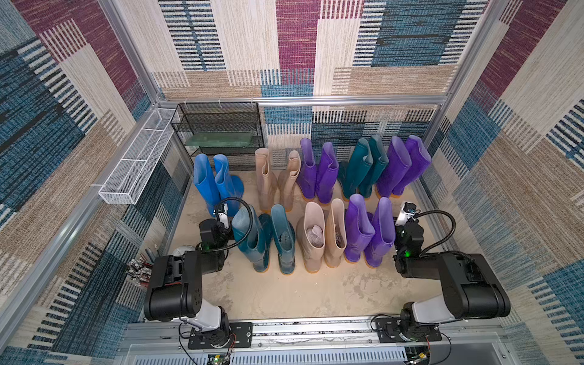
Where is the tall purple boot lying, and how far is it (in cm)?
(420, 158), 89.9 cm
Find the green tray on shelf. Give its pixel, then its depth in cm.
(199, 139), 99.7 cm
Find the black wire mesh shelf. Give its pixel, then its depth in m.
(234, 130), 1.096 m
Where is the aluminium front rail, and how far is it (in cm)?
(343, 341), 73.9 cm
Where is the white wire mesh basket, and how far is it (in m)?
(131, 174), 0.742 m
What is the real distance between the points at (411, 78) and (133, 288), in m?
1.29
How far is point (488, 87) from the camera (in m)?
0.78
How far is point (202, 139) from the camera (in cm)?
99.6
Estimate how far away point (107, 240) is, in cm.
70.0
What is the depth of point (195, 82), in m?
0.90
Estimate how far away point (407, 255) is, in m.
0.74
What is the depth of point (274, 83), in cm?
92.1
